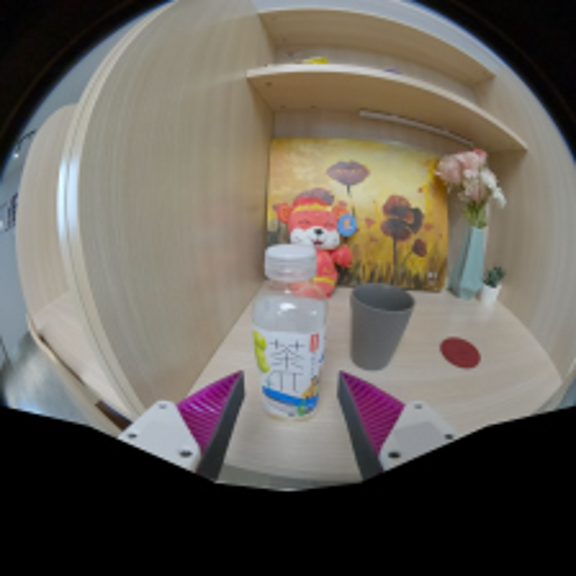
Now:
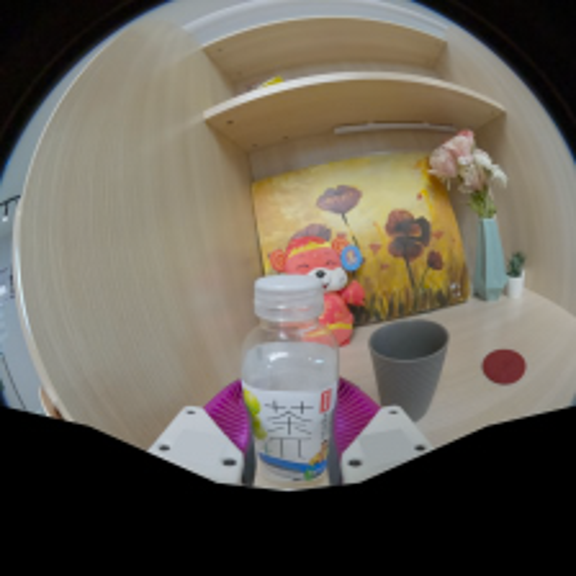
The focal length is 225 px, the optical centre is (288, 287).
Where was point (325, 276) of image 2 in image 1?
[322, 234]
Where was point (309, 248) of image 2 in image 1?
[313, 208]
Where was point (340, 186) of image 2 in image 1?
[352, 162]
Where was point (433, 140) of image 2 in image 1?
[448, 146]
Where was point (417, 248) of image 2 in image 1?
[407, 232]
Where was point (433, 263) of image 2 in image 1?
[417, 249]
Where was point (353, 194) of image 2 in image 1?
[362, 171]
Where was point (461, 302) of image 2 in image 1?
[435, 290]
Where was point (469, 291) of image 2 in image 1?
[444, 284]
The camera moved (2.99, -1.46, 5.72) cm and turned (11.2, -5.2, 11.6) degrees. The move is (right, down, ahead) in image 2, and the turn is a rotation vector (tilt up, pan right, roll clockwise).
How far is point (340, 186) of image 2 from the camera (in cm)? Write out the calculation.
In image 1: (352, 162)
Lens distortion: too large to triangulate
Depth by eye ≈ 48.9 cm
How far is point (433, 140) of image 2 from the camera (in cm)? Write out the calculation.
In image 1: (448, 146)
Lens distortion: too large to triangulate
Depth by eye ≈ 44.1 cm
